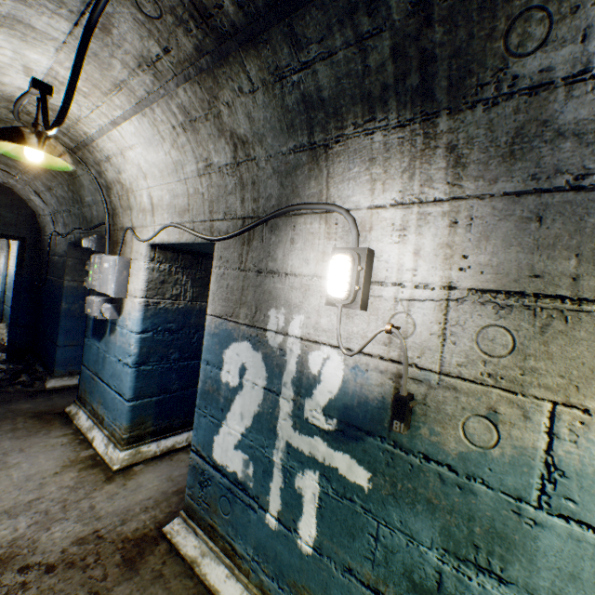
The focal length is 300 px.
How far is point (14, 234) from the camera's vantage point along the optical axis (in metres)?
5.10

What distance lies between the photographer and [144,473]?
275 centimetres

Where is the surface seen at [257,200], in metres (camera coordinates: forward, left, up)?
(1.81, 0.24, 0.59)

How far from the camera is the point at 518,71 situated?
0.95m

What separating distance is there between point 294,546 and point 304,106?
219 centimetres

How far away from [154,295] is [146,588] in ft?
7.04

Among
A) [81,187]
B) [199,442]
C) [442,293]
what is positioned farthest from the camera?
[81,187]

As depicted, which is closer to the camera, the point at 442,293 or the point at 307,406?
the point at 442,293

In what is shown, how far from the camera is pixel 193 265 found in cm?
320

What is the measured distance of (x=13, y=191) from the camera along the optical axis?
5.03 metres

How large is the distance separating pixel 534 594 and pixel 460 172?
1.42 metres

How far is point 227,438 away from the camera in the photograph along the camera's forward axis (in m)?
1.90

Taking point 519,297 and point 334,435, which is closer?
point 519,297

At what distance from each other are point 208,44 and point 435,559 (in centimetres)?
244

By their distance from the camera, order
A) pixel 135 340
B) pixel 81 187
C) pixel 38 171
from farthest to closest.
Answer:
pixel 38 171 → pixel 81 187 → pixel 135 340

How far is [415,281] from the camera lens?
1229 millimetres

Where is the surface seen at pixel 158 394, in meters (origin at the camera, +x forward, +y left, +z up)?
(3.05, 1.42, -0.99)

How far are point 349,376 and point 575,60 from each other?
4.31ft

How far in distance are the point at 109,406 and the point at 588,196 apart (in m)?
3.86

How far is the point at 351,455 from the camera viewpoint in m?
1.35

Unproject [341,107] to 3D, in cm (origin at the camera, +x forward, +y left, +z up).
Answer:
(133, -20, 85)

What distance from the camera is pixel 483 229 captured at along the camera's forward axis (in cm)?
108

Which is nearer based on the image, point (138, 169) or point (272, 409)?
point (272, 409)
